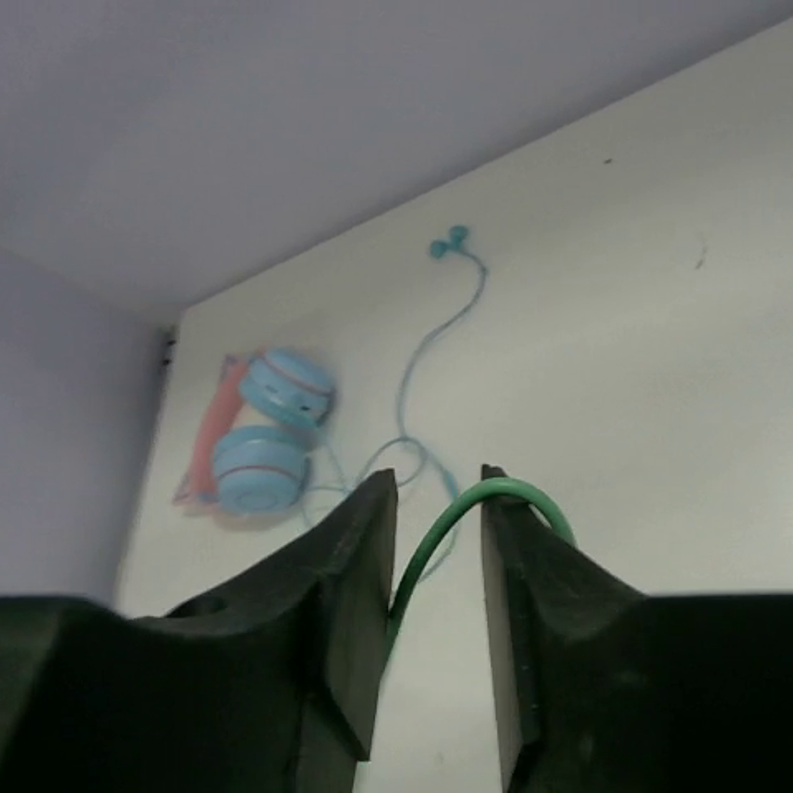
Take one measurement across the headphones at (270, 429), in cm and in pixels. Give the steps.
True span: about 14.5 cm
Edge pixels: (245, 512), (294, 354)
Span in the image = sqrt((294 - 245)^2 + (512 - 354)^2) = 165 px
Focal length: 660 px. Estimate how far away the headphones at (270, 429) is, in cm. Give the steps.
Distance = focal length * true span / span in the image = 660 * 14.5 / 165 = 58.0 cm
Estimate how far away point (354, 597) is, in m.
0.10
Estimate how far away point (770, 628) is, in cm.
3.2
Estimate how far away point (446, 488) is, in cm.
50.8
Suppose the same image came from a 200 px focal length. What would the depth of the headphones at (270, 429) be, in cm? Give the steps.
Distance = focal length * true span / span in the image = 200 * 14.5 / 165 = 17.6 cm
